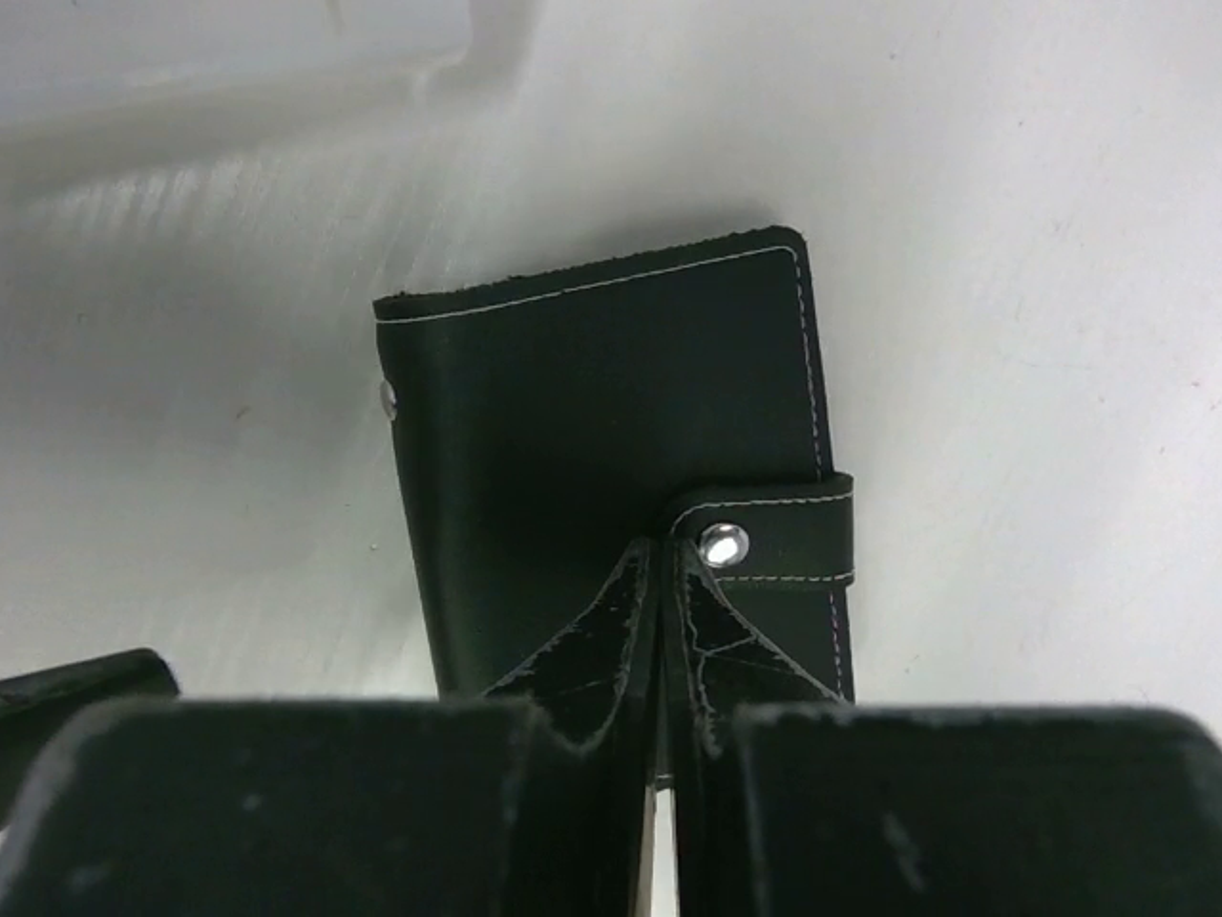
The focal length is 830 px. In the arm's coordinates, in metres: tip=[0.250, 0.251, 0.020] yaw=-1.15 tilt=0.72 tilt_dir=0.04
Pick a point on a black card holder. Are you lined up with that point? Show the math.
Black card holder: at (613, 411)
Where the gripper would land if lowered straight down: (638, 531)
Gap right in the image ≈ -0.007 m
Gap up in the image ≈ 0.026 m
Image right, in the arm's axes = (cos(yaw), sin(yaw)) = (cos(-1.15), sin(-1.15)) = (0.408, -0.913)
Image up, in the arm's axes = (-sin(yaw), cos(yaw)) = (0.913, 0.408)
Move = gap right × image right + gap up × image up = -0.007 × (0.408, -0.913) + 0.026 × (0.913, 0.408) = (0.021, 0.017) m
Goal = tip + move = (0.250, 0.251) + (0.021, 0.017) = (0.271, 0.268) m
Distance to move = √(0.021² + 0.017²) = 0.027 m
Lined up (within 0.02 m)? 0.027 ≥ 0.02, so no
